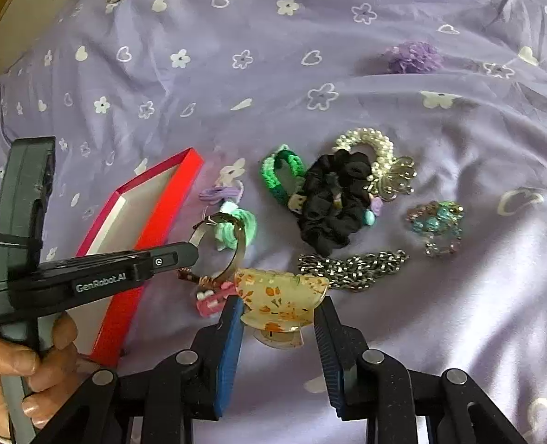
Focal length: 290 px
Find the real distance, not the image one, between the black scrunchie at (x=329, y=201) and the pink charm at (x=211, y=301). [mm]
Somewhere around 113 mm.
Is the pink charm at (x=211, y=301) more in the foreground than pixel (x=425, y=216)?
no
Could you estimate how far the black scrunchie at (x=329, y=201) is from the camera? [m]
Close to 0.203 m.
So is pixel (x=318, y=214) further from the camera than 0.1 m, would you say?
yes
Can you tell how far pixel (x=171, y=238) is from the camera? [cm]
Depth: 30.0 cm.
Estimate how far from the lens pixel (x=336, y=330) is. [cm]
That's 9.2 cm.
